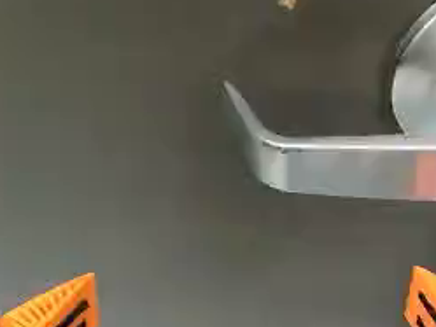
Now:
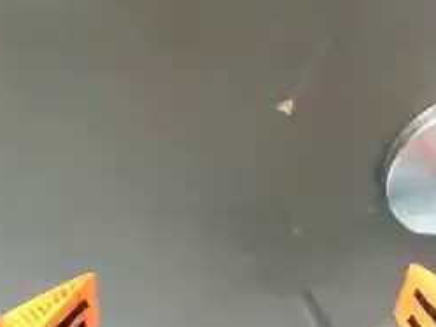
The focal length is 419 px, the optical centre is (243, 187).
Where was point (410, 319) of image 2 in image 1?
moved
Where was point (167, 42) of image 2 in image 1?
out of view
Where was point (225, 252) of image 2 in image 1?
[224, 173]
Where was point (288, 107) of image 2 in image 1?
[289, 0]
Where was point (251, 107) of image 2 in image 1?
[251, 1]
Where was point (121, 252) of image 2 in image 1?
[118, 174]
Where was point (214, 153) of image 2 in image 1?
[212, 56]
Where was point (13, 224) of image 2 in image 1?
[7, 143]
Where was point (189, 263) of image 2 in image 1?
[188, 185]
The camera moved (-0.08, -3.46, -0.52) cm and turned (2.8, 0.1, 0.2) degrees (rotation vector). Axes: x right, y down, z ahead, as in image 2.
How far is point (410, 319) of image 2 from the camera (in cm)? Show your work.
Match in image 1: it moved, so can't triangulate
Estimated depth: about 17.7 cm
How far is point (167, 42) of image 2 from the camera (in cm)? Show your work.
Match in image 1: out of view, so can't triangulate
Estimated depth: about 16.9 cm
